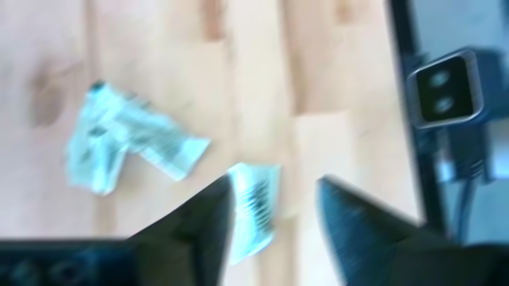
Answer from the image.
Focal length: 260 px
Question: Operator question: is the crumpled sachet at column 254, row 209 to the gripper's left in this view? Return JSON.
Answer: {"result": true}

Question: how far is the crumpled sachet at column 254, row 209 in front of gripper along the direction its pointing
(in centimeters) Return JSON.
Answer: {"result_cm": 4.3}

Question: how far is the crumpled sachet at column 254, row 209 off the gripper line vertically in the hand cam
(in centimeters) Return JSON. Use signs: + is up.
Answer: {"up_cm": -3.9}

